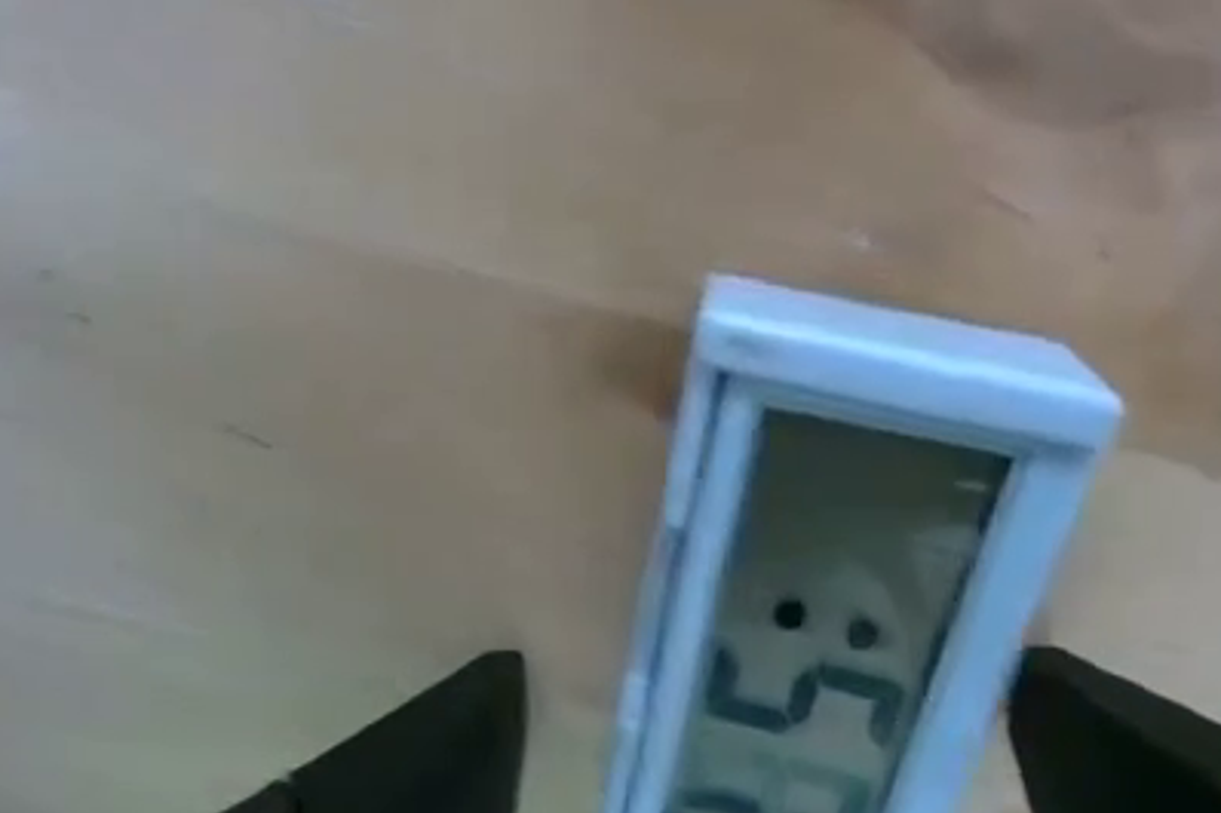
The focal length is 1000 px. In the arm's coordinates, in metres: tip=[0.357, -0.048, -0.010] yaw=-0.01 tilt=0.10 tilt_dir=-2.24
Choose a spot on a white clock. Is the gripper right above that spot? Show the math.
White clock: pixel (897, 434)
Where the gripper would land: (795, 708)
Gap right in the picture ≈ 0.007 m
Gap up in the picture ≈ 0.036 m
Picture right, in the arm's axes = (cos(yaw), sin(yaw)) = (cos(-0.01), sin(-0.01)) = (1.000, -0.010)
Picture up, in the arm's axes = (-sin(yaw), cos(yaw)) = (0.010, 1.000)
Move = gap right × picture right + gap up × picture up = 0.007 × (1.000, -0.010) + 0.036 × (0.010, 1.000) = (0.007, 0.036) m
Target = tip + move = (0.357, -0.048) + (0.007, 0.036) = (0.364, -0.012) m
Length of the move = √(0.007² + 0.036²) = 0.037 m
Lined up (within 0.02 m)? 0.037 ≥ 0.02, so no
